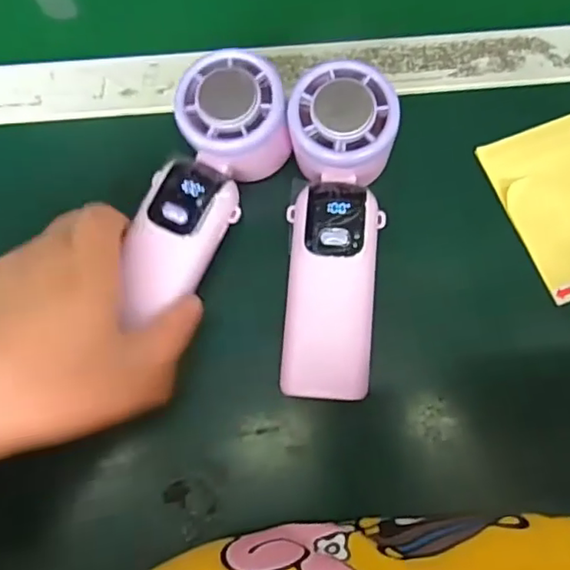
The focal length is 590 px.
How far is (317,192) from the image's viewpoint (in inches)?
11.63

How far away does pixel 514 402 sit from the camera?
481mm

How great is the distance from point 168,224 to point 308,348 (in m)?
0.093

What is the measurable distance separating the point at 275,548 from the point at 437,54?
0.287m

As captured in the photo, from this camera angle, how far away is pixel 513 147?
0.329 meters

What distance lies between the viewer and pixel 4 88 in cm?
36.6

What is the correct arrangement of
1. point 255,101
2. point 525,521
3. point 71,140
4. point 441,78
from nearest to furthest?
point 525,521 < point 255,101 < point 441,78 < point 71,140

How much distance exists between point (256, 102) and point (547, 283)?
0.182 meters

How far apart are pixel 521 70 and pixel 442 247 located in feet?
0.892

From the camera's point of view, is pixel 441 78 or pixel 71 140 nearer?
pixel 441 78

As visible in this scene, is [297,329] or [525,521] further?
[297,329]

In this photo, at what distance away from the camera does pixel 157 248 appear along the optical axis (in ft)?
0.972

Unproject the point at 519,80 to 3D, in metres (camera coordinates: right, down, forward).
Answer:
(0.145, -0.126, 0.343)

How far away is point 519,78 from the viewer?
1.127ft

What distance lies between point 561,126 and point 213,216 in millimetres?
210

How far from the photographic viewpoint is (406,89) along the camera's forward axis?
0.351m

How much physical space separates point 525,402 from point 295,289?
27.0 cm

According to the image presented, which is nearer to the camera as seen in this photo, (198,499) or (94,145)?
(198,499)

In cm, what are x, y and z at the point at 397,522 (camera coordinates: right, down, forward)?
(5.1, 10.5, 27.1)

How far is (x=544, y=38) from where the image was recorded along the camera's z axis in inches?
13.78

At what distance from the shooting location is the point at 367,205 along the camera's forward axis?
29.3 cm

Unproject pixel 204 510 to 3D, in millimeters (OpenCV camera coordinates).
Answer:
(-37, 107, 299)

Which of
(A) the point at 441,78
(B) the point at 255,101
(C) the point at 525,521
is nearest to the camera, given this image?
(C) the point at 525,521
